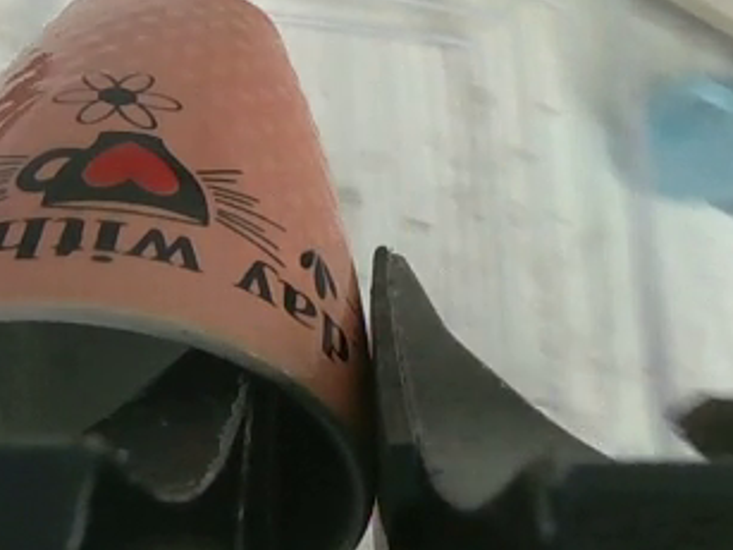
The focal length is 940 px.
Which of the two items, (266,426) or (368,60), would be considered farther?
(368,60)

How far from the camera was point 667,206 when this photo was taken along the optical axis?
2.202 feet

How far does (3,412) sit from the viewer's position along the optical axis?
0.461 ft

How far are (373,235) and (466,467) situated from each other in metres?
0.445

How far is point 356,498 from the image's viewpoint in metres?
0.113

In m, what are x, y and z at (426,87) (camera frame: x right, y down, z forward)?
(0.035, -0.111, 0.547)

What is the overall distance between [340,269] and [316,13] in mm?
411

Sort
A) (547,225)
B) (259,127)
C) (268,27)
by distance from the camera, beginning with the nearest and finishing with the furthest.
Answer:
(259,127) < (268,27) < (547,225)

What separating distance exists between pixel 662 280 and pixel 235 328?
0.607 m

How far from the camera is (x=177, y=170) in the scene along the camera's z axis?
0.356 ft

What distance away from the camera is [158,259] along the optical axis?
9.6cm

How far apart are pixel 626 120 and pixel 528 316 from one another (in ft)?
0.571

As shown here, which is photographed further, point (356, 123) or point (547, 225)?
point (547, 225)

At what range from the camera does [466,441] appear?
80 millimetres

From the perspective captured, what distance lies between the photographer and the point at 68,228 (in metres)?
0.096

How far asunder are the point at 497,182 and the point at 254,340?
0.492 meters

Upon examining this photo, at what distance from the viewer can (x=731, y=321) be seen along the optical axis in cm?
70.4

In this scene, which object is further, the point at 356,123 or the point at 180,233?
the point at 356,123

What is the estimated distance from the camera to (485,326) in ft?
1.834

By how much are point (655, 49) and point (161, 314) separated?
0.659 metres

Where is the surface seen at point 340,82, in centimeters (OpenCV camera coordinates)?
(-1.5, -10.7, 51.0)

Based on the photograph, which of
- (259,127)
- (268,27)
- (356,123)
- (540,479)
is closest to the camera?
(540,479)

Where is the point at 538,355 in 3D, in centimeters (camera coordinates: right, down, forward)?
(10.4, 4.7, 58.3)
